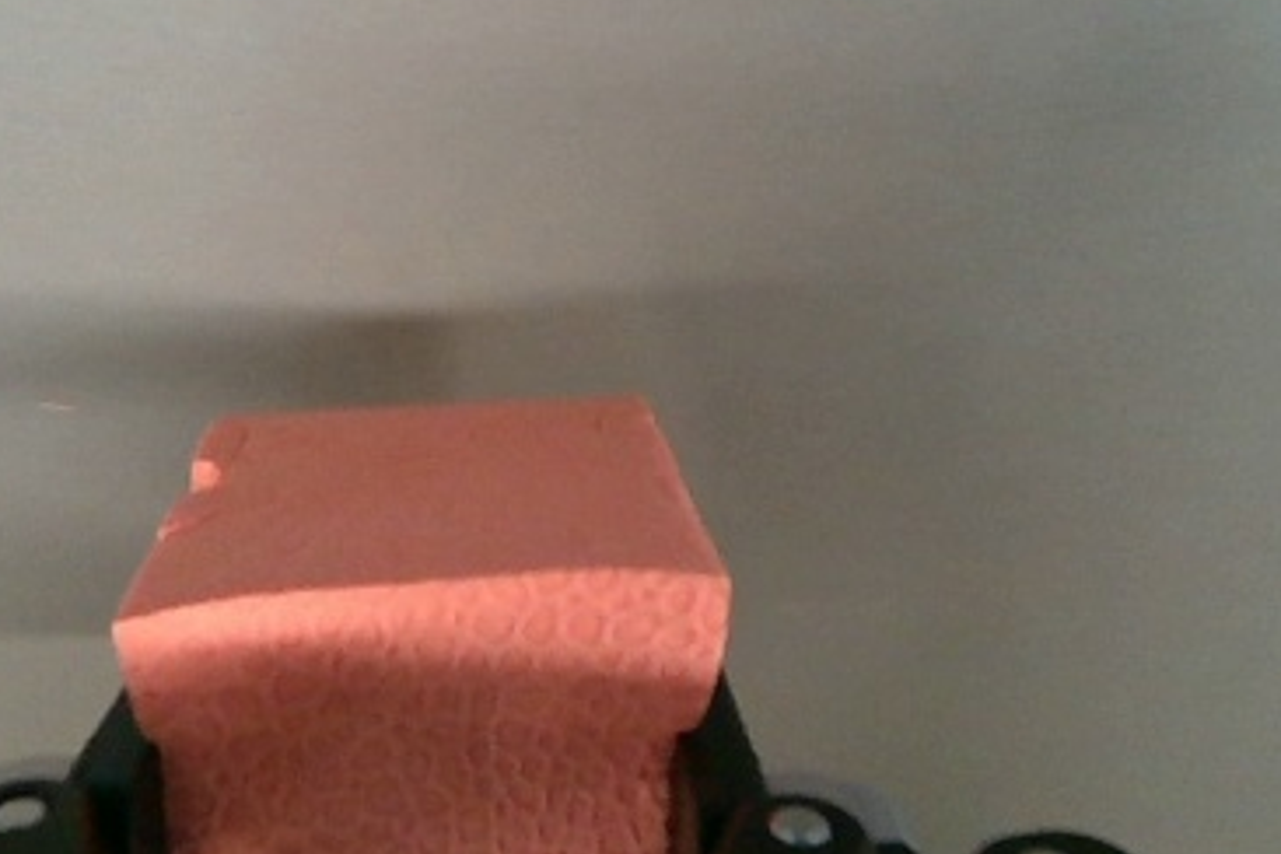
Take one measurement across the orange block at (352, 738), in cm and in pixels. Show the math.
Actual size ≈ 5.2 cm
Opposite edges: (163, 746), (691, 726)
Size in the image = √((691 − 163)² + (746 − 726)²) = 528 px
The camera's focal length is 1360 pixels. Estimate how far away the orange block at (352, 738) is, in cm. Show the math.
Distance = focal length × actual size / size in the image = 1360 × 5.2 / 528 = 13.4 cm
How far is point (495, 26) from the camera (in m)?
0.21
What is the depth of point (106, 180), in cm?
21.6
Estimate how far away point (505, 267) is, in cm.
22.6
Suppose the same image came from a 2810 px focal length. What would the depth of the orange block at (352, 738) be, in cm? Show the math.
Distance = focal length × actual size / size in the image = 2810 × 5.2 / 528 = 27.7 cm
